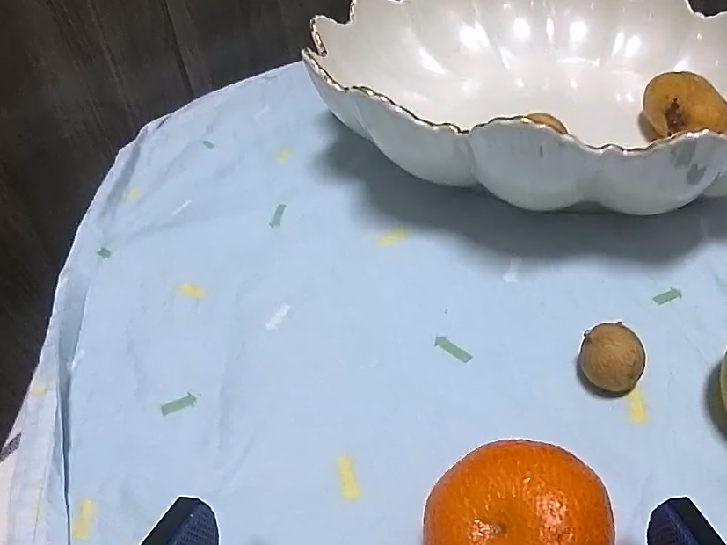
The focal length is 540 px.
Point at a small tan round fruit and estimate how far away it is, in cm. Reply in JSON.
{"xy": [612, 352], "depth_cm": 16.4}
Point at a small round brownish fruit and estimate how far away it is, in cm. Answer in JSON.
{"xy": [680, 103], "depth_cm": 23.2}
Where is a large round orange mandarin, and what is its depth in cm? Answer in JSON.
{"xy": [519, 519], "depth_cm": 11.1}
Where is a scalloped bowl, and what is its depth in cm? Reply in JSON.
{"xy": [436, 75], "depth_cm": 32.1}
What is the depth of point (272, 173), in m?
0.28
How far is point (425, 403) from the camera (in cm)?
17.7
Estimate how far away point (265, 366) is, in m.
0.19
